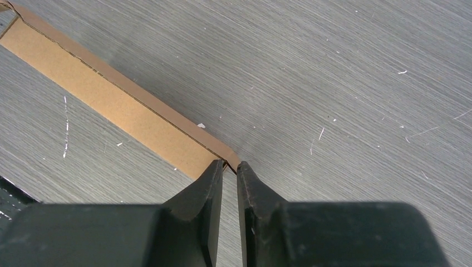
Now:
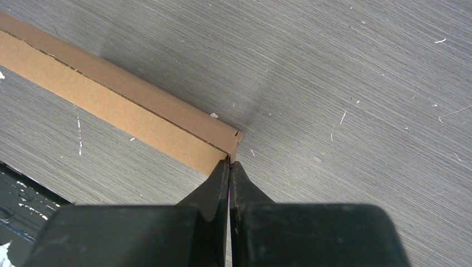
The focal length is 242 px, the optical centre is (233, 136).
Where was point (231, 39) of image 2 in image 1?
[222, 58]
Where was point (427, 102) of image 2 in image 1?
[395, 124]
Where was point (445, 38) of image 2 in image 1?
[405, 70]
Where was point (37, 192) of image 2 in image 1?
[10, 195]
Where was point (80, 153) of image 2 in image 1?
[64, 156]
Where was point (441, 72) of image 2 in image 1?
[405, 98]
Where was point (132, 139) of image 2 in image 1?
[119, 145]
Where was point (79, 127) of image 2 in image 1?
[67, 130]
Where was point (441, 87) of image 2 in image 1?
[406, 111]
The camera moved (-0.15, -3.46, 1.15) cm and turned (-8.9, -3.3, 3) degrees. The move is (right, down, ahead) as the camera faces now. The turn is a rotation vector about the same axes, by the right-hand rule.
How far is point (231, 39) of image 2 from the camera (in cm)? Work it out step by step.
Same point in image 1: (222, 58)
Lens distortion: small
With the camera's turn undone = (222, 58) rotated by (8.9, 3.3, -3) degrees = (230, 14)
Disparity in y = 14 - 39 = -25 px
Pixels from centre = 14 - 136 = -122 px
Depth = (focal length · move down - pixels from centre · move ahead) / disparity = (242 · (-3.46) - (-122) · 1.15) / (-25) = (-837.32 - (-140.3)) / (-25) = -697.02 / (-25) = 27.9 cm
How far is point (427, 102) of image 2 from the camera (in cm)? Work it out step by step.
Same point in image 1: (395, 124)
Lens distortion: small
With the camera's turn undone = (395, 124) rotated by (8.9, 3.3, -3) degrees = (418, 75)
Disparity in y = 75 - 102 = -27 px
Pixels from centre = 75 - 136 = -61 px
Depth = (focal length · move down - pixels from centre · move ahead) / disparity = (242 · (-3.46) - (-61) · 1.15) / (-27) = (-837.32 - (-70.15)) / (-27) = -767.17 / (-27) = 28.4 cm
